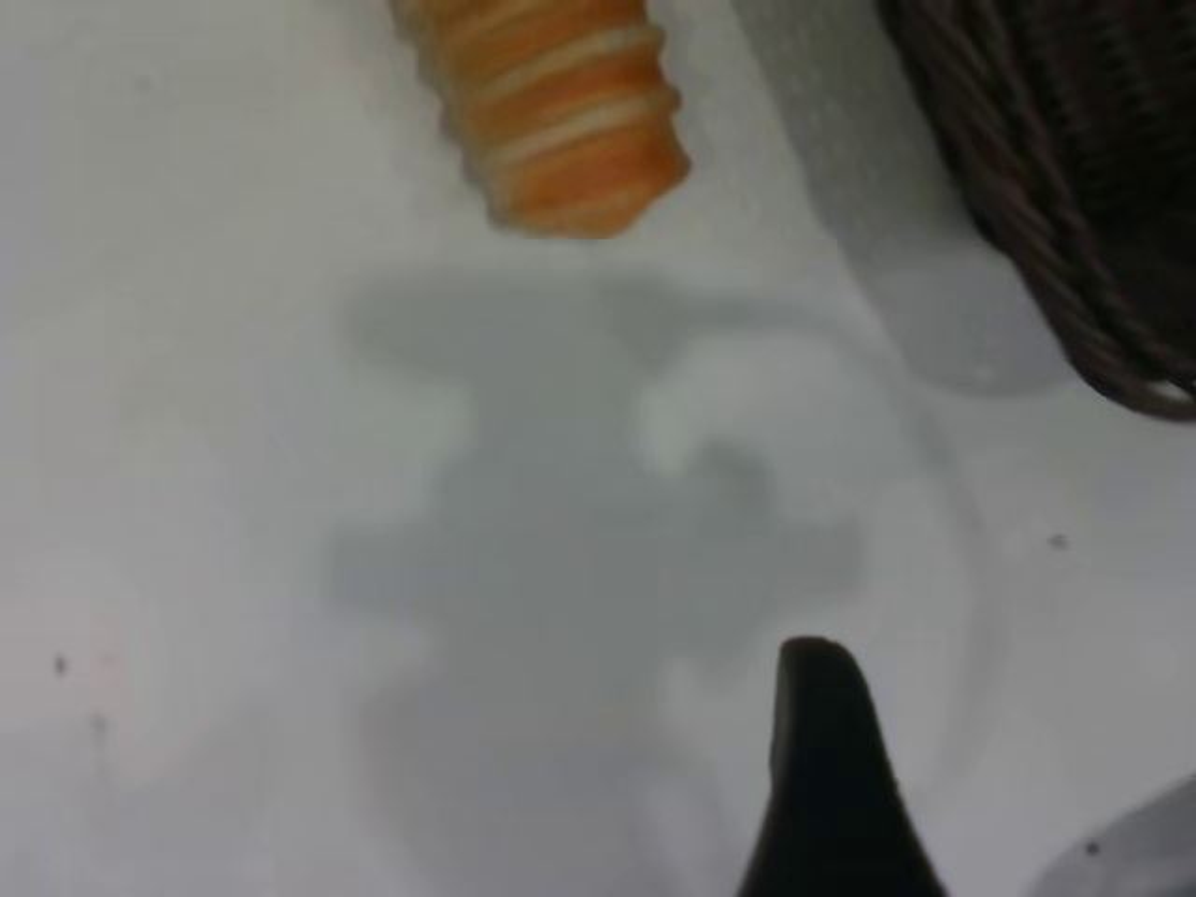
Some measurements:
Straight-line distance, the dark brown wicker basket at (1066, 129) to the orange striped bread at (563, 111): 15.1 centimetres.
